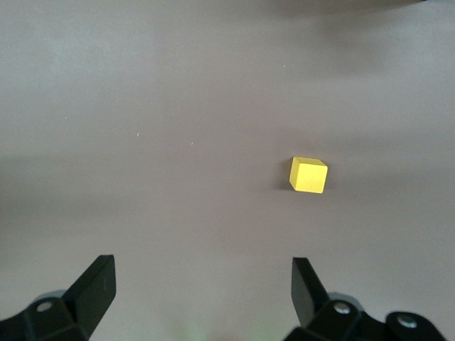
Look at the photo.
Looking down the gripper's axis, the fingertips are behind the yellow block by 348 mm.
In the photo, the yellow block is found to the right of the gripper.
